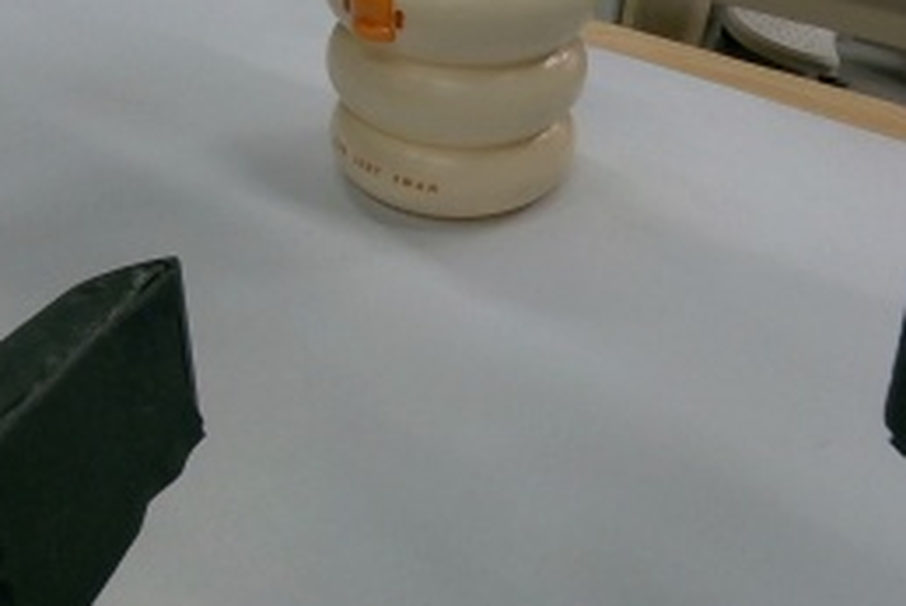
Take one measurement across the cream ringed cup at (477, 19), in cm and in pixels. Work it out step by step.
Actual span ≈ 8.8 cm
Edges: (337, 19), (589, 19)
Apparent span = 589 − 337 = 252 px
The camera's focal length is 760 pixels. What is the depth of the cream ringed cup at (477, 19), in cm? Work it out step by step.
Depth = focal length × actual span ÷ apparent span = 760 × 8.8 ÷ 252 = 26.5 cm
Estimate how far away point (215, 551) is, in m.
0.186
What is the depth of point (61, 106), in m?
0.360
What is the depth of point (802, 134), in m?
0.381
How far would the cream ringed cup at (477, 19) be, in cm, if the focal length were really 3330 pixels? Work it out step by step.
Depth = focal length × actual span ÷ apparent span = 3330 × 8.8 ÷ 252 = 116.3 cm
